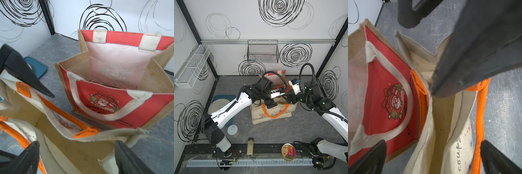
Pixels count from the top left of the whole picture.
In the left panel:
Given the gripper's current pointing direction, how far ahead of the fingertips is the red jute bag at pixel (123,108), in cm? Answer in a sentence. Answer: Depth-wise, along the approach, the red jute bag at pixel (123,108) lies in front of the fingers by 11.8 centimetres.
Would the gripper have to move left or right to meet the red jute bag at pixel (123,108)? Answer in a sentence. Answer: For alignment with the red jute bag at pixel (123,108), the direction of travel is right.
